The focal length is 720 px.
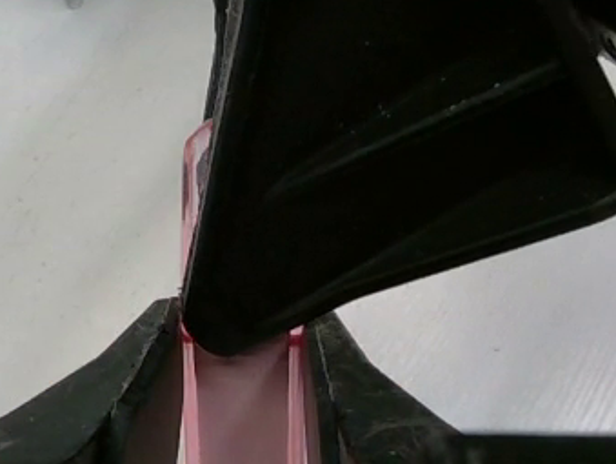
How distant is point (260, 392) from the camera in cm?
14.3

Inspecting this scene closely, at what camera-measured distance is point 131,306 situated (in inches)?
13.72

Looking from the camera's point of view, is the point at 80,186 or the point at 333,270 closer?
the point at 333,270

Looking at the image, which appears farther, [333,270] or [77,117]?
[77,117]

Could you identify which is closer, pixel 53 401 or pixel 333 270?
pixel 53 401

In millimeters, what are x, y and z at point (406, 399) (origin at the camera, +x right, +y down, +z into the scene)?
(13, 22, 94)

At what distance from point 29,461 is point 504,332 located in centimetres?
29.3

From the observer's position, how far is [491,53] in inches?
3.98

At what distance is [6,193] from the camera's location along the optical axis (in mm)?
375

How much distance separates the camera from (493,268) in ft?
1.132

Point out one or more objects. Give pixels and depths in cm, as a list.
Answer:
- pink marker (244, 426): 14.6 cm

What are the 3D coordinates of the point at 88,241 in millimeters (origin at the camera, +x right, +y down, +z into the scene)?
(-113, 5, 363)

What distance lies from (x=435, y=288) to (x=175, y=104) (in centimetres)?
17.1

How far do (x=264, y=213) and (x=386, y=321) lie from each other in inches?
9.15

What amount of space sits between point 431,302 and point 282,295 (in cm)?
22.6

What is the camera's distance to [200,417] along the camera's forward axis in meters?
0.144

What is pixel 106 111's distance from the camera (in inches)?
15.37

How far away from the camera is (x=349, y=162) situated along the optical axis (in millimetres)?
109
